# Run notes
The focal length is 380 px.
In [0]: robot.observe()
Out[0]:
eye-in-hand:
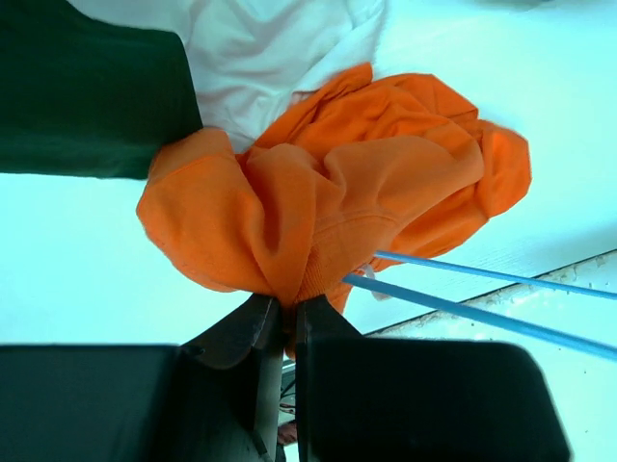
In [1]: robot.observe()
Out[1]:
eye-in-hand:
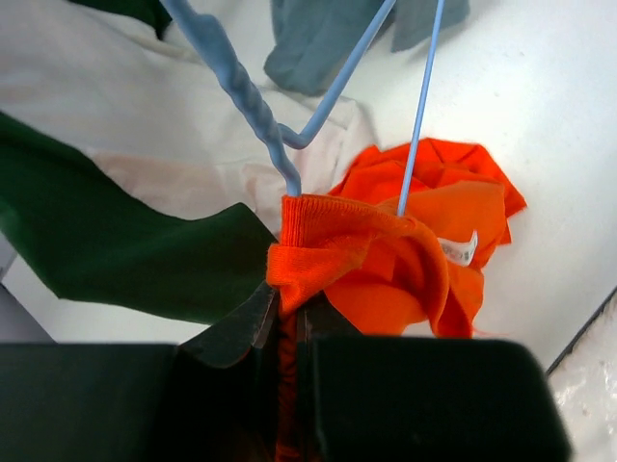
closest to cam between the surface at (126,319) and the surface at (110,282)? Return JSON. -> {"value": "surface at (110,282)"}
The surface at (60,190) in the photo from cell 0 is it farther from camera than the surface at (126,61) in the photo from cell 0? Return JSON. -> {"value": true}
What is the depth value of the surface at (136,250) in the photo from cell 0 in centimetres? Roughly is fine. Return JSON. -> {"value_cm": 43}
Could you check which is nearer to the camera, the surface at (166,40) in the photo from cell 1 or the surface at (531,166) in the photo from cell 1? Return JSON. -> {"value": "surface at (531,166) in the photo from cell 1"}
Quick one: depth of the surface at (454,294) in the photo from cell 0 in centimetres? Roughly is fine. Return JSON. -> {"value_cm": 47}
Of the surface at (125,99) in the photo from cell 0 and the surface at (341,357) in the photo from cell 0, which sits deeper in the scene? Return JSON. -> {"value": "surface at (125,99) in the photo from cell 0"}
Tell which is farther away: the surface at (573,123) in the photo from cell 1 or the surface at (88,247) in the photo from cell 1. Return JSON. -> {"value": "surface at (573,123) in the photo from cell 1"}
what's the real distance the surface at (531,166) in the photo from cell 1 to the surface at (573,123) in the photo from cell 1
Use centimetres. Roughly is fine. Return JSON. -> {"value_cm": 6}
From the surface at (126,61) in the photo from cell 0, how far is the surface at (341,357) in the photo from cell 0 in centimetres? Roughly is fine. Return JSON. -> {"value_cm": 27}
